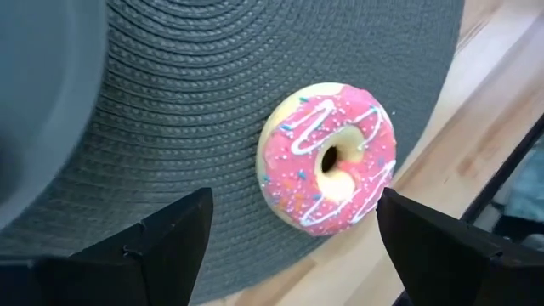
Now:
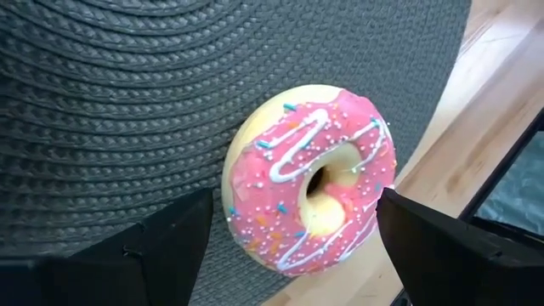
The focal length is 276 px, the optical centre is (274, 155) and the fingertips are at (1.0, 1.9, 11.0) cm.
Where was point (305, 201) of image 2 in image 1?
[320, 171]
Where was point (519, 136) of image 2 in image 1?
[536, 121]
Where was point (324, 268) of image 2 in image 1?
[339, 228]
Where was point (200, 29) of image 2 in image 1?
[236, 47]
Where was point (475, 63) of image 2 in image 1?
[475, 56]
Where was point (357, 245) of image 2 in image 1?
[367, 210]
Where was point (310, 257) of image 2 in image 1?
[327, 216]
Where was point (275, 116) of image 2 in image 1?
[294, 106]
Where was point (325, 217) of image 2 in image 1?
[338, 185]
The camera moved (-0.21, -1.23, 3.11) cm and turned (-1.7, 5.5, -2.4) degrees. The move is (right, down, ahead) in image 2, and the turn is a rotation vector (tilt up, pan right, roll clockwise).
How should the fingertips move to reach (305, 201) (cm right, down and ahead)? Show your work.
Same point in image 1: (320, 171)
Lens distortion: small
Without the rotation = (320, 171) rotated by (1.7, -5.5, 2.4) degrees = (293, 164)
Parallax in y = 164 − 201 = -37 px
Pixels from centre = 164 − 155 = 9 px
Depth = (focal length × move down − pixels from centre × move ahead) ÷ parallax = (276 × (-1.23) − 9 × 3.11) ÷ (-37) = (-339.48 − 27.99) ÷ (-37) = -367.47 ÷ (-37) = 9.9 cm
Right of the camera = (x − centre x) × depth ÷ focal length = (305 − 274) × 9.9 ÷ 276 = 1.1 cm
Down from the camera = (y − centre y) × depth ÷ focal length = (201 − 155) × 9.9 ÷ 276 = 1.7 cm
From the fingertips = (right, down, depth) − fingertips = (1.1, 1.7, 9.9) − (1.0, 1.9, 11.0) = (0.1, -0.2, -1.1) cm
Would the fingertips close on that exact spot? yes
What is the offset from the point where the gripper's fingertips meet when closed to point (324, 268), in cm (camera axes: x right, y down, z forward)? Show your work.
Same point in image 1: (339, 228)
Lens distortion: small
Without the rotation = (339, 228) rotated by (1.7, -5.5, 2.4) degrees = (308, 220)
Parallax in y = 220 − 268 = -48 px
Pixels from centre = 220 − 155 = 65 px
Depth = (focal length × move down − pixels from centre × move ahead) ÷ parallax = (276 × (-1.23) − 65 × 3.11) ÷ (-48) = (-339.48 − 202.15) ÷ (-48) = -541.63 ÷ (-48) = 11.3 cm
Right of the camera = (x − centre x) × depth ÷ focal length = (324 − 274) × 11.3 ÷ 276 = 2.0 cm
Down from the camera = (y − centre y) × depth ÷ focal length = (268 − 155) × 11.3 ÷ 276 = 4.6 cm
From the fingertips = (right, down, depth) − fingertips = (2.0, 4.6, 11.3) − (1.0, 1.9, 11.0) = (1.0, 2.7, 0.3) cm
Would the fingertips close on that exact spot? no
